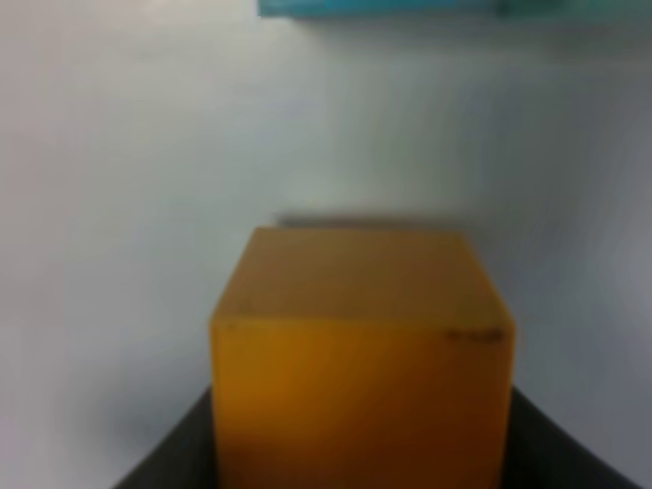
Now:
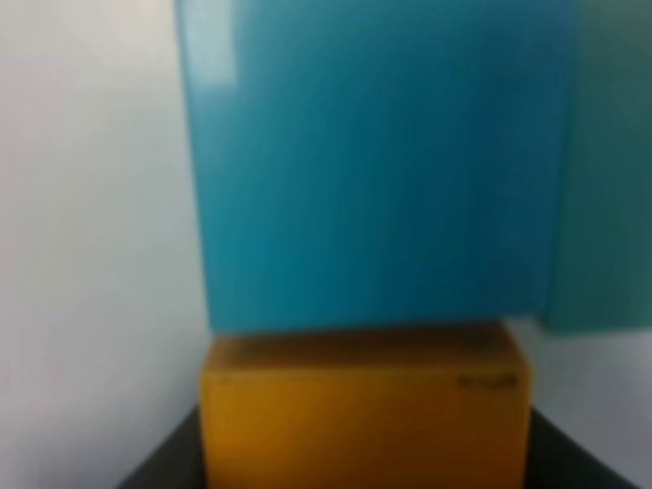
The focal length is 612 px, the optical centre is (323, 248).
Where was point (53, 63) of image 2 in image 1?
out of view
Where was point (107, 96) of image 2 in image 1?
out of view
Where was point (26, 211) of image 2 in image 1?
out of view
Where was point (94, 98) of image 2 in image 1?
out of view
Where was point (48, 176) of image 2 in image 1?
out of view
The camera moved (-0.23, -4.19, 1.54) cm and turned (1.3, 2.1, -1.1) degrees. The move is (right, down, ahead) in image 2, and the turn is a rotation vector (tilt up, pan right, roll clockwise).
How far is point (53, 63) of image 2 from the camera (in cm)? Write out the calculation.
Match in image 1: out of view, so can't triangulate
Estimated depth ~ 9.5 cm
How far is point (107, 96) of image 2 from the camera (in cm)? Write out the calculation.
Match in image 1: out of view, so can't triangulate
Estimated depth ~ 9.7 cm
